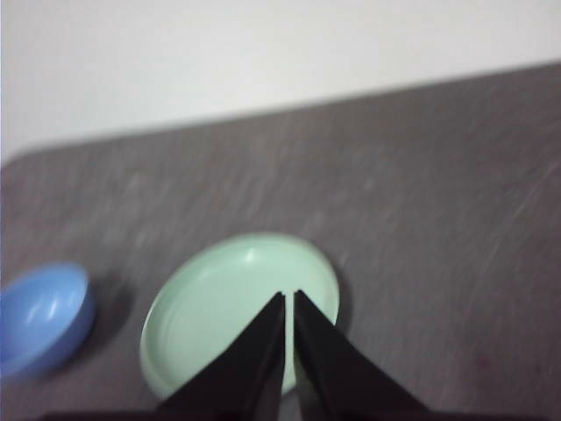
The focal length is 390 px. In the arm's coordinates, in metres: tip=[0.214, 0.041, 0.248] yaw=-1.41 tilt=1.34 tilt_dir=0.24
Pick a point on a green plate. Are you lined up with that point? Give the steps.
Green plate: at (215, 294)
Where the gripper would land if lowered straight down: below the picture
Offset right in the picture ≈ -0.149 m
Offset up in the picture ≈ 0.222 m
Picture right, in the arm's axes = (cos(yaw), sin(yaw)) = (cos(-1.41), sin(-1.41)) = (0.160, -0.987)
Picture up, in the arm's axes = (-sin(yaw), cos(yaw)) = (0.987, 0.160)
Move = offset right × picture right + offset up × picture up = -0.149 × (0.160, -0.987) + 0.222 × (0.987, 0.160) = (0.195, 0.183) m
New position = tip + move = (0.214, 0.041) + (0.195, 0.183) = (0.409, 0.224) m
Length of the move = √(0.195² + 0.183²) = 0.267 m
Lined up (within 0.02 m)? 0.267 ≥ 0.02, so no
